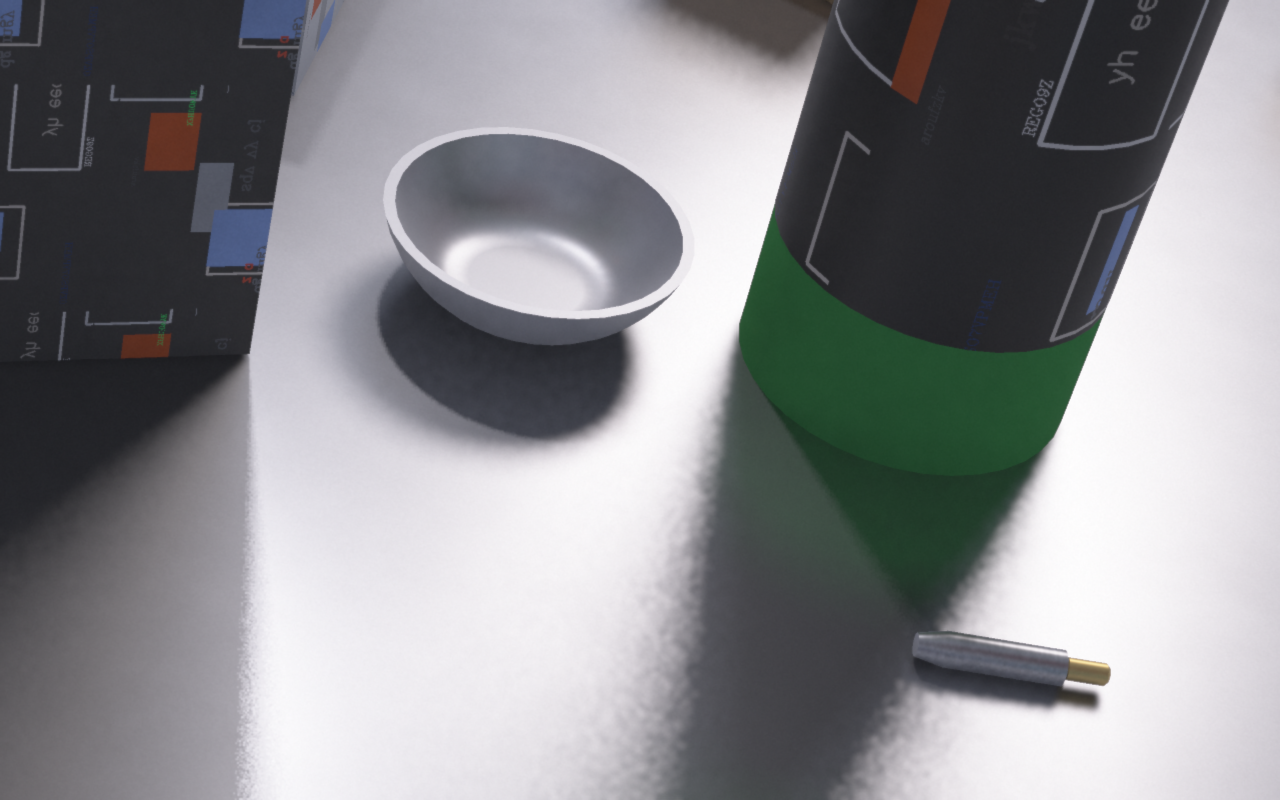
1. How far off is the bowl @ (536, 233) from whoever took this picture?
roughly 74.2 cm
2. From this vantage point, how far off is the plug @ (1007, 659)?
roughly 64.9 cm
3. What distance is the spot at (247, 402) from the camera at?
roughly 67.3 cm
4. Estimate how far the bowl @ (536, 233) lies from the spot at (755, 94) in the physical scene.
roughly 11.4 cm
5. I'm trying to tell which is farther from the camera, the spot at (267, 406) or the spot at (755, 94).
the spot at (755, 94)
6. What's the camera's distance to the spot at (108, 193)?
roughly 64.2 cm
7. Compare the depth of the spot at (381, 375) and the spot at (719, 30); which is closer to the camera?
the spot at (381, 375)
